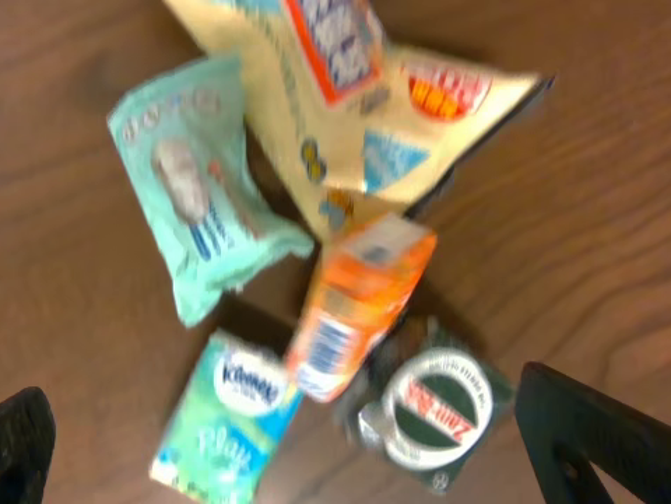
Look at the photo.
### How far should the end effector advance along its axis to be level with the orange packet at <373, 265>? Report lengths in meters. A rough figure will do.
about 0.07m

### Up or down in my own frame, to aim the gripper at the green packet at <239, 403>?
down

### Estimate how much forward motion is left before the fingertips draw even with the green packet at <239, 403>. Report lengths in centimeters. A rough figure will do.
about 9cm

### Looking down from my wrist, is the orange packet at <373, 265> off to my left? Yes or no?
no

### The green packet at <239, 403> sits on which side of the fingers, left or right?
left

